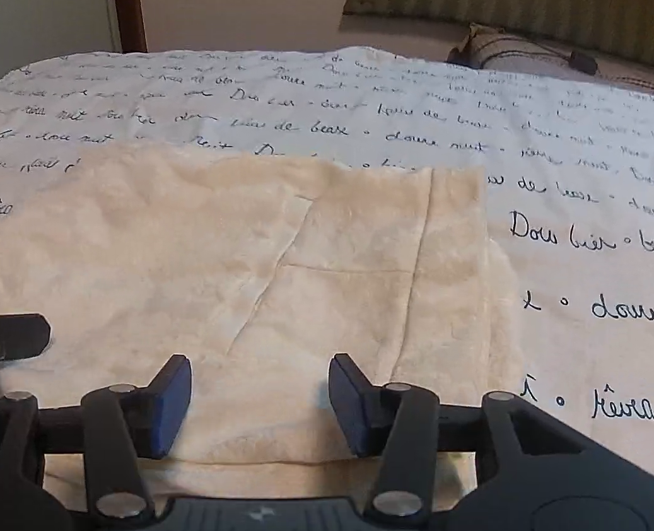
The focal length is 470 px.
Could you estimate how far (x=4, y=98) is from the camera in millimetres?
520

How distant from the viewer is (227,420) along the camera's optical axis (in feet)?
0.517

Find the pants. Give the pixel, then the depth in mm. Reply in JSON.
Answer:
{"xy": [204, 263], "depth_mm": 226}

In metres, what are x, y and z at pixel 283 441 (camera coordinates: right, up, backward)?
(-0.013, -0.058, -0.148)

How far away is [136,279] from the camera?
216 mm

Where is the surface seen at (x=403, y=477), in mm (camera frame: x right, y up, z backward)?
(13, -32, -67)

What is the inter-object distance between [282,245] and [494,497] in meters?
0.189

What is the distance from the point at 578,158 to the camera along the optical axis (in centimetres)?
39.3

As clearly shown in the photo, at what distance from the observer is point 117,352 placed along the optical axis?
0.178 metres

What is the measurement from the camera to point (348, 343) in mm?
187

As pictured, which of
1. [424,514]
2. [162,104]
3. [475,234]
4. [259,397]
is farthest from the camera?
[162,104]

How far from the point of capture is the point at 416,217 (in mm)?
242

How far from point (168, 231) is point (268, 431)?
0.132 m

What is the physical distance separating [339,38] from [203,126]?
1110 mm

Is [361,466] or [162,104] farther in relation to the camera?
[162,104]

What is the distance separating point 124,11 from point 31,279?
5.106ft

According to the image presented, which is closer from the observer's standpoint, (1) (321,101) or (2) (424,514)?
(2) (424,514)

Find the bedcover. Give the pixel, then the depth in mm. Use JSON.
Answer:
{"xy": [613, 225], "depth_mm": 301}

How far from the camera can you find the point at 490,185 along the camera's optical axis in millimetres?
340
